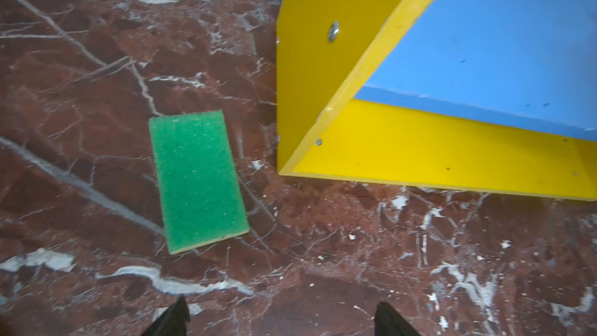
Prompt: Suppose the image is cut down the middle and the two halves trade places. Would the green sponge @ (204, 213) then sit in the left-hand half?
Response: no

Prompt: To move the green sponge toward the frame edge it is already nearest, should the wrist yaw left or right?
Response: right

